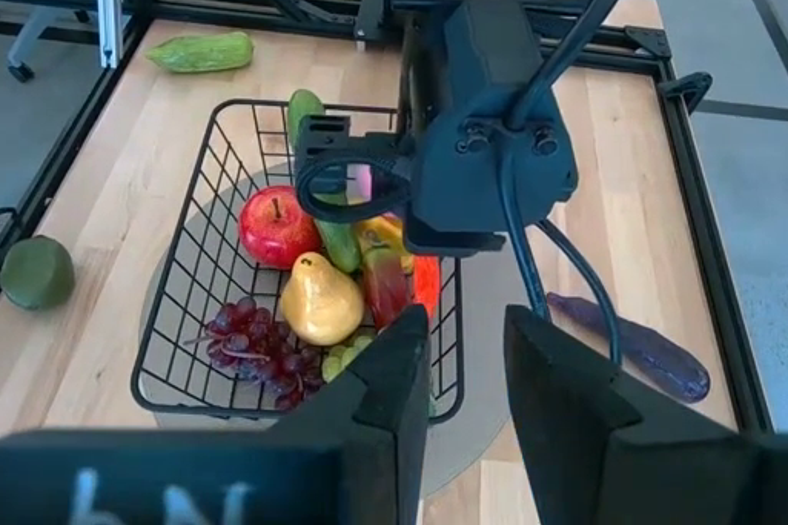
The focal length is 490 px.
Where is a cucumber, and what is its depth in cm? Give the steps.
Pixel: (191, 52)
Opposite edges: (146, 57), (252, 50)
Span in pixels = √((252 − 146)² + (57 − 50)²) = 106 px
Actual span ≈ 13.4 cm
Distance = focal length × actual span ÷ span in pixels = 490 × 13.4 ÷ 106 = 61.9 cm
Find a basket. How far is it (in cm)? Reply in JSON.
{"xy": [212, 274], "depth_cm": 50.5}
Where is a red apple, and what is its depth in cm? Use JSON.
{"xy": [280, 235], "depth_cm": 45.6}
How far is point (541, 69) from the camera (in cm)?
18.6
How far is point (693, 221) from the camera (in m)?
0.575
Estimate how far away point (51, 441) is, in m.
0.034
